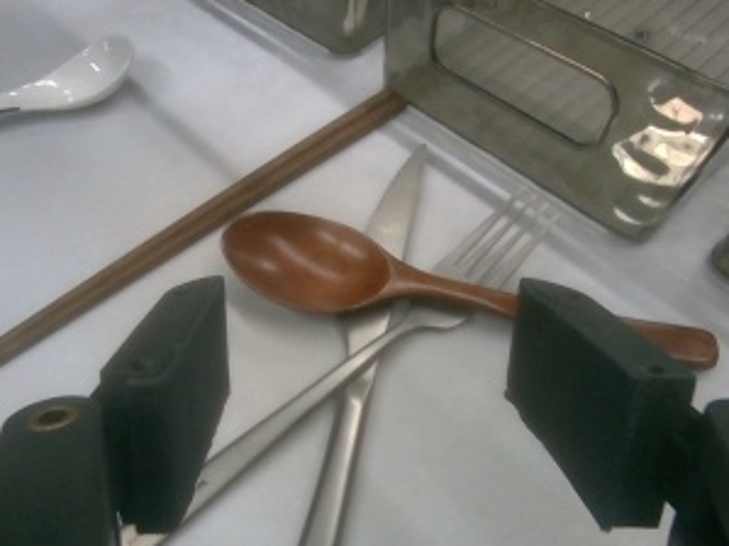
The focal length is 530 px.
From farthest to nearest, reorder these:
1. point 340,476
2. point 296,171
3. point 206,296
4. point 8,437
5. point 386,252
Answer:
1. point 296,171
2. point 386,252
3. point 340,476
4. point 206,296
5. point 8,437

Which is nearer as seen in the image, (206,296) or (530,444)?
(206,296)

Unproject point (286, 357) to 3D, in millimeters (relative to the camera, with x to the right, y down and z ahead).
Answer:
(-30, 32, 198)

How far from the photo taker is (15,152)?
25.6 centimetres

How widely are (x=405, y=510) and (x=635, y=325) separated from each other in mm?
109

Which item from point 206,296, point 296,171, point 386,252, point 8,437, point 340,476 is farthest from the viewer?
point 296,171

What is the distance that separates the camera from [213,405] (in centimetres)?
8.9

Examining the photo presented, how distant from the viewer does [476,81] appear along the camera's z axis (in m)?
0.233

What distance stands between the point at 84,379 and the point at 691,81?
229mm

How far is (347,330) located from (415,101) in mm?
129

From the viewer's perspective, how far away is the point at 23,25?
0.316 m

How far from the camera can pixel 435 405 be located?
189 mm

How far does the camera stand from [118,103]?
0.277m

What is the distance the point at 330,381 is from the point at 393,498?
0.143 ft

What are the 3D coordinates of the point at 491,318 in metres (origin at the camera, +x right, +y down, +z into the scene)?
(0.048, 0.017, 0.208)

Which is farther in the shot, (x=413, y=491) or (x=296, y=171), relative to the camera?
(x=296, y=171)

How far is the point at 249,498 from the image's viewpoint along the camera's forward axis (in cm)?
17.0

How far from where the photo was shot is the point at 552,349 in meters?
0.090

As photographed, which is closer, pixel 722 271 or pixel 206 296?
pixel 206 296

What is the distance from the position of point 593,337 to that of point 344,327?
12.9 cm

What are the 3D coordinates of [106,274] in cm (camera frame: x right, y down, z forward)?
(-10.9, 0.1, 21.5)

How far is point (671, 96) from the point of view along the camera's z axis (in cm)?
17.8

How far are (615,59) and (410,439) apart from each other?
0.475ft
